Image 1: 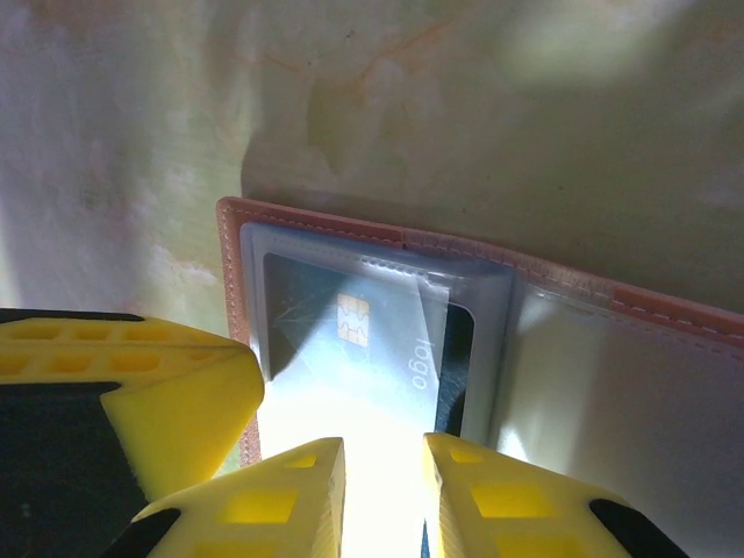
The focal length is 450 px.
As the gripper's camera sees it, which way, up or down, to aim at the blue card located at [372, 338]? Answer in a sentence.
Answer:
For the fingers to point right at the blue card located at [372, 338], the wrist-cam view says move up.
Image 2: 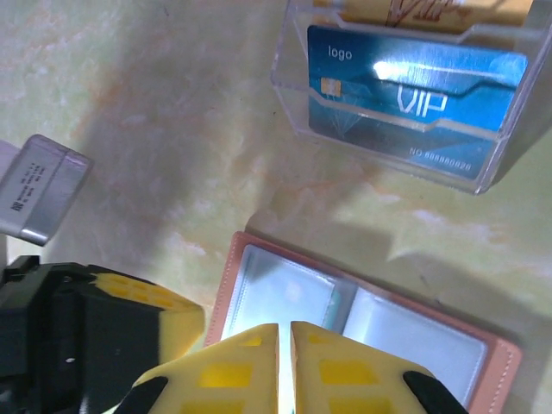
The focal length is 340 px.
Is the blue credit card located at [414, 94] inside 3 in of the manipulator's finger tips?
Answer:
no
